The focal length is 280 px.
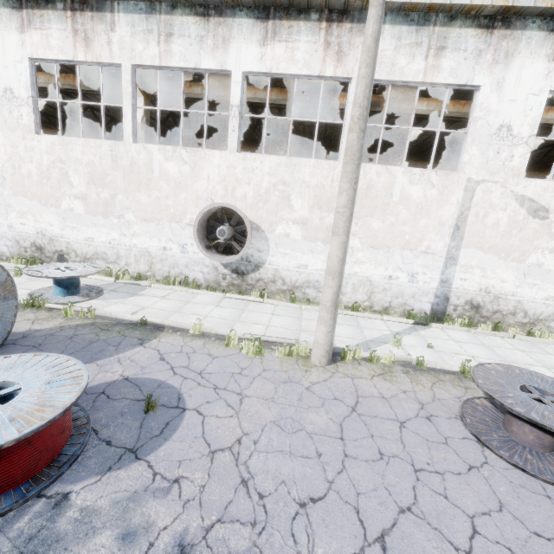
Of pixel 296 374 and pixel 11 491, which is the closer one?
pixel 11 491

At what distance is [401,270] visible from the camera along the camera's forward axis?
10.4 m

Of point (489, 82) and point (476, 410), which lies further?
point (489, 82)

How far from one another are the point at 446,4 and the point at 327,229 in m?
7.33

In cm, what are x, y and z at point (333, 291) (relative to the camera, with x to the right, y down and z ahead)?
(127, 32, 620)

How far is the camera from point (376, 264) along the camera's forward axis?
10.5 meters

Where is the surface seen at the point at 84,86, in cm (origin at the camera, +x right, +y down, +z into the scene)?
(-914, -905, 1314)

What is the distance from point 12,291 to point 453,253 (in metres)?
12.9

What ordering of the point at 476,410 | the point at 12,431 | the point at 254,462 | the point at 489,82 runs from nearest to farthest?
the point at 12,431
the point at 254,462
the point at 476,410
the point at 489,82

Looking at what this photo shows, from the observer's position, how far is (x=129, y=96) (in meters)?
10.2

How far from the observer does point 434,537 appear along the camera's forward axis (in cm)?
326

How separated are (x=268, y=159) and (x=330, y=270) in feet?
19.3

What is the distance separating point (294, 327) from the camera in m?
8.70

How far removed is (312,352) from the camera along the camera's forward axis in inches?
268

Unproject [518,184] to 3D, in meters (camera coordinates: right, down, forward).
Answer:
(8.12, -3.09, 9.30)

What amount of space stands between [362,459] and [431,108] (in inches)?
525

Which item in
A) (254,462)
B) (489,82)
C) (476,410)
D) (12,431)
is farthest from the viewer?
(489,82)

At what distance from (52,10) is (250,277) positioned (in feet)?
38.9

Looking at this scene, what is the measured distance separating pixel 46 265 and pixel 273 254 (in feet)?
25.7

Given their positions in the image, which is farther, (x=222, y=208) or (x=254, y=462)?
(x=222, y=208)

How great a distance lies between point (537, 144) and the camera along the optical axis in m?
20.1

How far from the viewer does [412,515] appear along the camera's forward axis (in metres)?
3.47

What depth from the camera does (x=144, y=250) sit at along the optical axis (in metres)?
11.5
